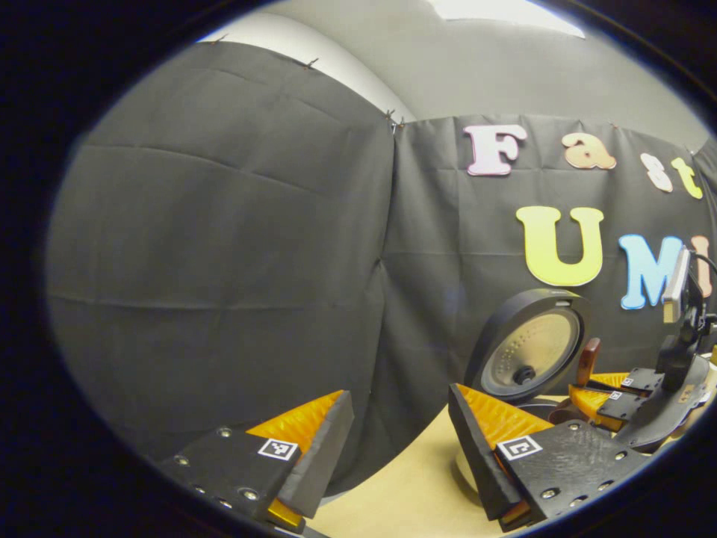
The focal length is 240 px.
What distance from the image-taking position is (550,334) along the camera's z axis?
1.006 feet

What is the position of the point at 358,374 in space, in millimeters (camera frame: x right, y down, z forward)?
(-13, 462, 844)

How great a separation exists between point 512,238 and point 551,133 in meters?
0.67

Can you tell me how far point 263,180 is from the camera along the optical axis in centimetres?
60.4

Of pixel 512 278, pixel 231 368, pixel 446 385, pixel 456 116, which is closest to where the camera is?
pixel 231 368

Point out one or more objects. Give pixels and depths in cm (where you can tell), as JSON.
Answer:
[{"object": "wooden spoon", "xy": [584, 362]}, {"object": "black rice cooker", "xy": [527, 349], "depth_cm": 32.2}]

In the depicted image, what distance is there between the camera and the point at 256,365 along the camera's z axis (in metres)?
0.57

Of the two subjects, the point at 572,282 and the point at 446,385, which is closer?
the point at 572,282

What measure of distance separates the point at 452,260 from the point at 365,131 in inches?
30.27

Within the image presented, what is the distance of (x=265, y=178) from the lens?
609 mm

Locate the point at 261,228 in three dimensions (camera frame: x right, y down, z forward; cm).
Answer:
(-27.0, -12.4, 61.0)

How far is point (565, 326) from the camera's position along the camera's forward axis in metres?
0.30

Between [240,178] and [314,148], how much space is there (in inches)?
12.48

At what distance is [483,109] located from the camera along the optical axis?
185.7 centimetres

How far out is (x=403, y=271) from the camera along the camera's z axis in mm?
937

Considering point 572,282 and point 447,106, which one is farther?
point 447,106

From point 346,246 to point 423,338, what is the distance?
0.50 meters

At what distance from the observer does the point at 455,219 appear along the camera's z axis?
0.87 metres
